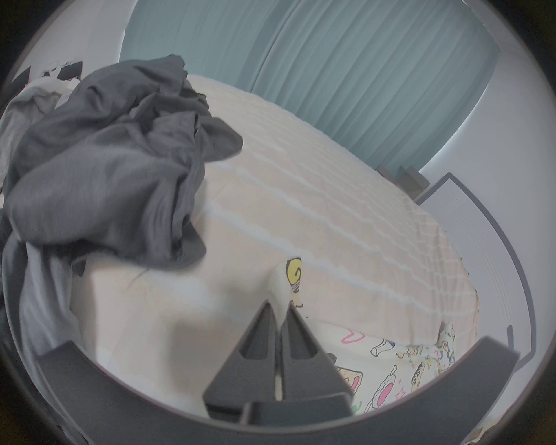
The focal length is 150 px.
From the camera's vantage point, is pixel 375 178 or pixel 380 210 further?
pixel 375 178

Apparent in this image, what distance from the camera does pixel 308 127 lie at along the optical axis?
70.9 cm

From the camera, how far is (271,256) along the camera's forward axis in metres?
0.14

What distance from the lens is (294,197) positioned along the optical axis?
8.65 inches

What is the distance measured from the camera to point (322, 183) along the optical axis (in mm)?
299

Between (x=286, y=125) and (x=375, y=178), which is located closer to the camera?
(x=286, y=125)

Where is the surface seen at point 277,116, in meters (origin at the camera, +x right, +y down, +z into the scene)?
(-0.001, -0.442, 0.544)

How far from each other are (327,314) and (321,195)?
0.20m

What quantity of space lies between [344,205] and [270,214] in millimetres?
180

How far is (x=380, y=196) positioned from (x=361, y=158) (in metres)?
0.94

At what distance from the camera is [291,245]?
0.16 metres

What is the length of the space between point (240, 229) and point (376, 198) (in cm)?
50.2

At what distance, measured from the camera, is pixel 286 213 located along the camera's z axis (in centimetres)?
18.9

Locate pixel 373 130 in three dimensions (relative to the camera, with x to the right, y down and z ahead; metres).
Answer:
(0.811, -0.779, 1.004)

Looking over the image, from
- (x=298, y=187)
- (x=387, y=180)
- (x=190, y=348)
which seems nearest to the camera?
(x=190, y=348)

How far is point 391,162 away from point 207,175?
5.422 ft

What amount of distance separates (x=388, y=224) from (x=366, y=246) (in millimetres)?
215

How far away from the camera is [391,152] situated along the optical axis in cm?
110.5

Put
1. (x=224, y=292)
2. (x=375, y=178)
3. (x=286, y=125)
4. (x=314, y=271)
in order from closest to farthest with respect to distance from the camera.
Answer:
(x=224, y=292)
(x=314, y=271)
(x=286, y=125)
(x=375, y=178)

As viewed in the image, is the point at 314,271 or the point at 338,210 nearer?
the point at 314,271

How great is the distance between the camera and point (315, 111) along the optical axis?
1.00 m

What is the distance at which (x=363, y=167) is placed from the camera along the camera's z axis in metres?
0.72

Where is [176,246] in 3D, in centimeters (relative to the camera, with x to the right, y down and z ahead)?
(-6.0, 1.4, 7.8)
